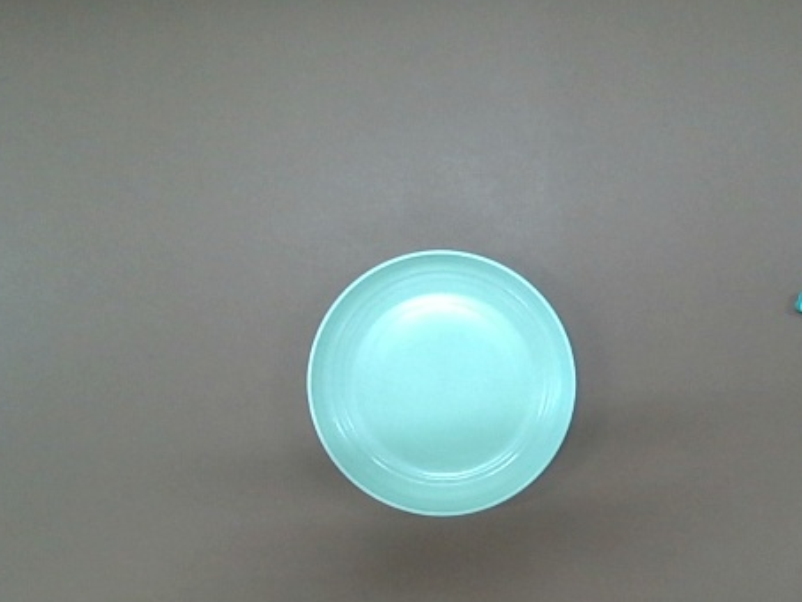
Operator: Can you estimate how wide the green plate at column 441, row 358 actually is (cm)? Answer in JSON.
Robot: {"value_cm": 19.5}
